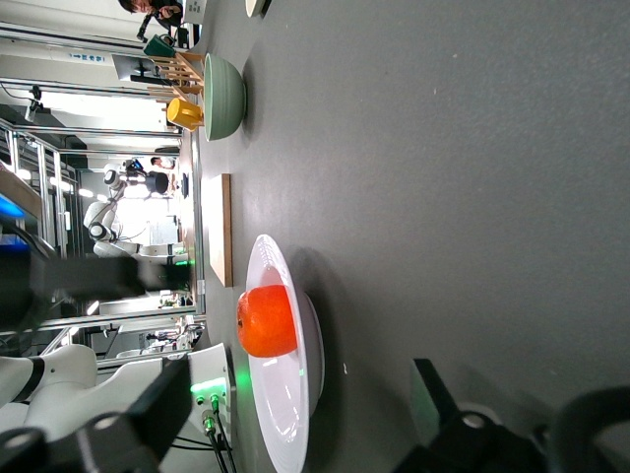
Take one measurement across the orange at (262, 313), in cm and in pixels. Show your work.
Real size ≈ 6.2 cm
Endpoints: (257, 288), (271, 356)
Size in pixels = sqrt((271 - 257)^2 + (356 - 288)^2) = 69 px
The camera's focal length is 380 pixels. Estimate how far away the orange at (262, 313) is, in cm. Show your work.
Distance = focal length * real size / size in pixels = 380 * 6.2 / 69 = 34.1 cm
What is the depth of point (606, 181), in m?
0.110
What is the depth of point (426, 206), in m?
0.189
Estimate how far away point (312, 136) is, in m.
0.334
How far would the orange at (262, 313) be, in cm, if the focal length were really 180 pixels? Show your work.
Distance = focal length * real size / size in pixels = 180 * 6.2 / 69 = 16.2 cm
